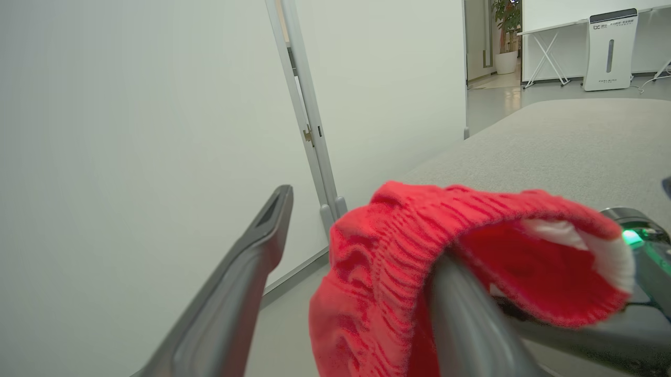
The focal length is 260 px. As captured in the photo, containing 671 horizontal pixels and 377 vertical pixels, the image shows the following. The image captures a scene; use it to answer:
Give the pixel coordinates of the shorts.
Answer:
[398, 272]

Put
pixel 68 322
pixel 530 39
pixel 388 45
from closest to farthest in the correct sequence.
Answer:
pixel 68 322, pixel 388 45, pixel 530 39

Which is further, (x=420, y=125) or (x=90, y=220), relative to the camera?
(x=420, y=125)

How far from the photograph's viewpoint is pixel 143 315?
59.2 cm

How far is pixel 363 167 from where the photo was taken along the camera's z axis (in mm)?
957

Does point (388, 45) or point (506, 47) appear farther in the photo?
point (506, 47)

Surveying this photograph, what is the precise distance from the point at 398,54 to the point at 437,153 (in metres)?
0.51

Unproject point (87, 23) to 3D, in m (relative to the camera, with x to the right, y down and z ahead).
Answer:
(-0.461, -0.295, 0.445)

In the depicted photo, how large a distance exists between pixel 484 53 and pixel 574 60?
1622mm

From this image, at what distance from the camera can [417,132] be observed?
1.12 m

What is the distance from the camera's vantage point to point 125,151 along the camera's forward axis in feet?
1.72

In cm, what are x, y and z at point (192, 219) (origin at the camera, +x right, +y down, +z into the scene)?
(-35.1, 9.2, 62.8)

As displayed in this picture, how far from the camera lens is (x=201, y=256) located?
65.5 centimetres

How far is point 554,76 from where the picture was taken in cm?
324.1

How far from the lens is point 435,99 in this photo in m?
1.16

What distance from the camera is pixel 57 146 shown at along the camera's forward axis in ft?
1.49

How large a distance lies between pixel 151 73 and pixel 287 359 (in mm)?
737

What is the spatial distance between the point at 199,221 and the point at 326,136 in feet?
1.45
